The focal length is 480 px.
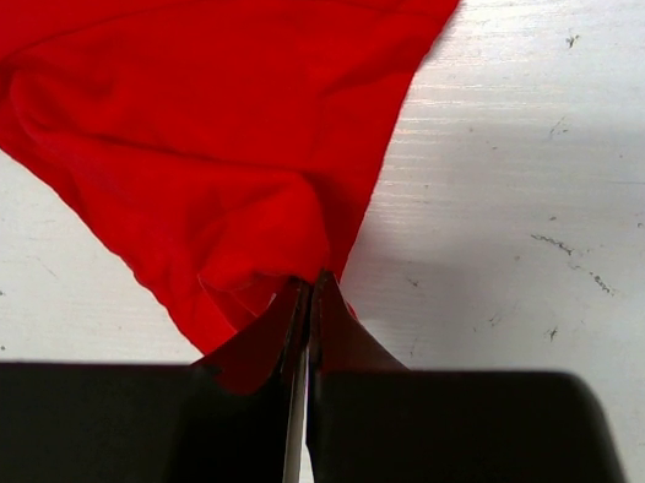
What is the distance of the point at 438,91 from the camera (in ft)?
0.521

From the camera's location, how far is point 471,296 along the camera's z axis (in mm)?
182

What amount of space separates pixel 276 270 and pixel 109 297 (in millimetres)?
96

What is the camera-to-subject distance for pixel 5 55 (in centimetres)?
19.4

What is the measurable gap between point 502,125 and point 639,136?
43 mm

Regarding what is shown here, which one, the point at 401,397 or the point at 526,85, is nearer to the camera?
the point at 401,397

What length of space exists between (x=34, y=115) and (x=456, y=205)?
0.172 meters

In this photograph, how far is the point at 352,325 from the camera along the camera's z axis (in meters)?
0.099

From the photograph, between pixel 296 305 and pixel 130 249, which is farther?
pixel 130 249

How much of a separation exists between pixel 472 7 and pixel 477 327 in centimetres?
11.5

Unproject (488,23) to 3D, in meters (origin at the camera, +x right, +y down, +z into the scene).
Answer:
(0.053, -0.069, 0.148)

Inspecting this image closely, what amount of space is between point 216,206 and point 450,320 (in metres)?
0.103

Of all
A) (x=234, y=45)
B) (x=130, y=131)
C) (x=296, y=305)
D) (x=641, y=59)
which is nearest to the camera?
(x=296, y=305)

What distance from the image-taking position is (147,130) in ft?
0.627

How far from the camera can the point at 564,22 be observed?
0.467 feet

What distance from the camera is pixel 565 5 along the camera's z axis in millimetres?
141

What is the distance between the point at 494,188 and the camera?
0.165 m

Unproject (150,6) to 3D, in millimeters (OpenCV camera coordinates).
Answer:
(-63, -86, 173)

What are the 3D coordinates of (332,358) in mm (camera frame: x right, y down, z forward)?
(2, 20, 81)

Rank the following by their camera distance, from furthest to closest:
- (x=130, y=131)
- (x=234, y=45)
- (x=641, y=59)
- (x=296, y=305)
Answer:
(x=130, y=131) → (x=234, y=45) → (x=641, y=59) → (x=296, y=305)

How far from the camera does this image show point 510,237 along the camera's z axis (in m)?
0.170

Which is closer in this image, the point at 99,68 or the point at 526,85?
the point at 526,85

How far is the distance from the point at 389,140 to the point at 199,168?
0.075 metres
